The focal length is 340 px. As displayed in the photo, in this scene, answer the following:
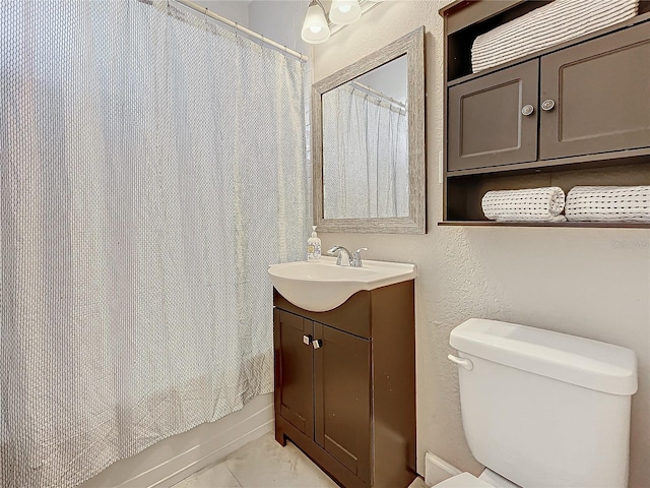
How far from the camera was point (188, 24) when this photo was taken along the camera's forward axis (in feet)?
4.60

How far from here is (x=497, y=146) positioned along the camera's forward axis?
1024 mm

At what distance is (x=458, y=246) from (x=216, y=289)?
3.44ft

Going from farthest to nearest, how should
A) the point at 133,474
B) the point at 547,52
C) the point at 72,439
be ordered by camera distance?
the point at 133,474 > the point at 72,439 > the point at 547,52

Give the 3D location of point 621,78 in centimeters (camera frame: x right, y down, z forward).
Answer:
(71, -39, 80)

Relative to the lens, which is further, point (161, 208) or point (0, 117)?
point (161, 208)

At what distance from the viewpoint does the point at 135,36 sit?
4.14ft

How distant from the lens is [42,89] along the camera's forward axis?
1.07 m

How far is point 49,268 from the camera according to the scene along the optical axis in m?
1.10

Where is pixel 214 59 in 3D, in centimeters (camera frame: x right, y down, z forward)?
(-49, -81, 149)

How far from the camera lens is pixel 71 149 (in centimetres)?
113

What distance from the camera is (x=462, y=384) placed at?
108 centimetres

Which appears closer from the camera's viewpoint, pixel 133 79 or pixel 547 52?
pixel 547 52

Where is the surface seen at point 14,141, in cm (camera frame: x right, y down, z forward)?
(-95, -31, 103)

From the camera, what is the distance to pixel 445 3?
1276 mm

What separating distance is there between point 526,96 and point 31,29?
151 cm

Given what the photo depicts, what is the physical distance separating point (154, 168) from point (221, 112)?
411mm

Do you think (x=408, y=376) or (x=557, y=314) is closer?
(x=557, y=314)

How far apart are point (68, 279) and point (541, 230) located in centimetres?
157

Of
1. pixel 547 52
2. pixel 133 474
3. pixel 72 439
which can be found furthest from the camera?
pixel 133 474

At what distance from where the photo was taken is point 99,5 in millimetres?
1173

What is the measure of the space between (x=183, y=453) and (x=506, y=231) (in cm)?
162

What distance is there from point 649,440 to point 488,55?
1198 mm
